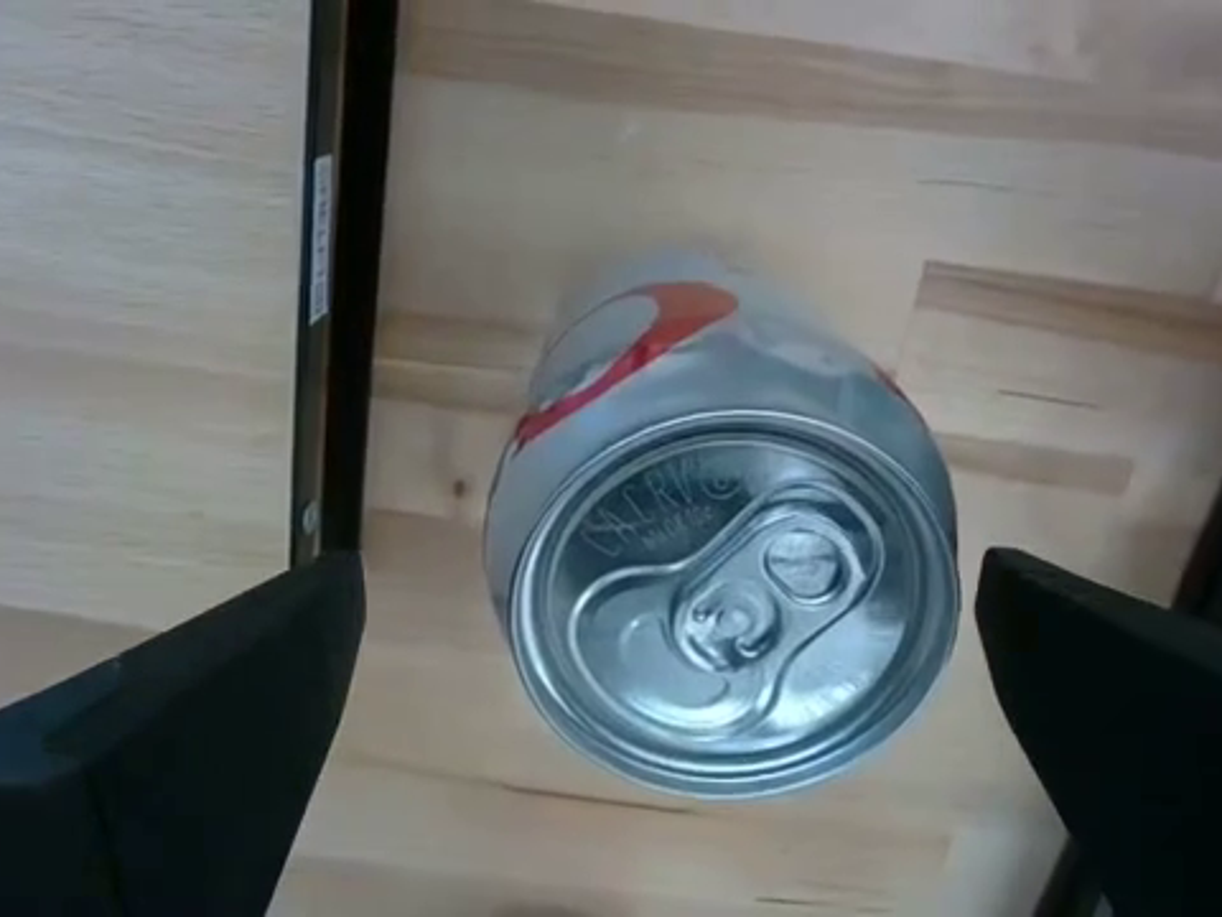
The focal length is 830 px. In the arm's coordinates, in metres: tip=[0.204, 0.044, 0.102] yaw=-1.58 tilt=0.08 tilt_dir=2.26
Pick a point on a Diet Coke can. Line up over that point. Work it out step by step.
Diet Coke can: pixel (726, 612)
Spot straight below the gripper: (687, 583)
Gap right in the image ~ 0.005 m
Gap up in the image ~ -0.005 m
Image right, in the arm's axes = (cos(yaw), sin(yaw)) = (cos(-1.58), sin(-1.58)) = (-0.009, -1.000)
Image up, in the arm's axes = (-sin(yaw), cos(yaw)) = (1.000, -0.009)
Move = gap right * image right + gap up * image up = 0.005 * (-0.009, -1.000) + (-0.005) * (1.000, -0.009) = (-0.005, -0.005) m
Target = tip + move = (0.204, 0.044) + (-0.005, -0.005) = (0.199, 0.039) m
Length of the move = sqrt((-0.005)**2 + (-0.005)**2) = 0.007 m
Lined up already (within 0.02 m)? 0.007 < 0.02, so yes
